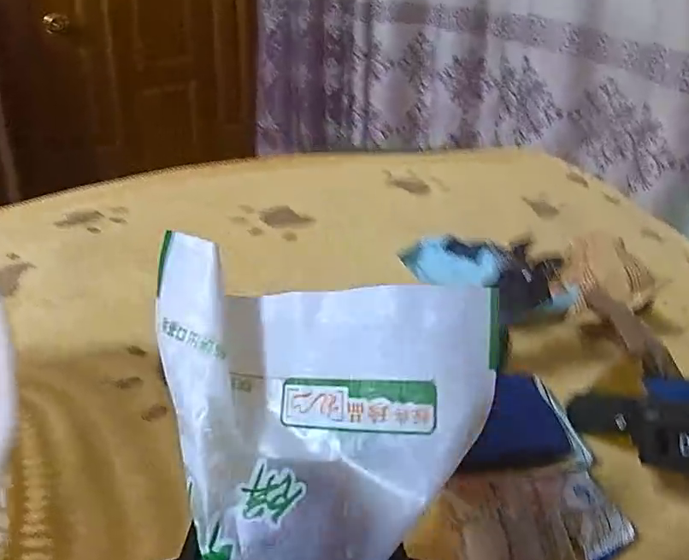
> Give the depth of the spot at pixel <138, 387> relative to the camera. Report lengths in centimetres.
24.8
> How far away from the viewer does the white bag at <320, 447> sit (centimetres)?
9.3
> I need to know which is nearer the camera, the spot at pixel <297, 193> or the spot at pixel <318, 91>.
spot at pixel <297, 193>
> How far is the spot at pixel <231, 147> to the white bag at <320, 447> (centimetres)?
174.9
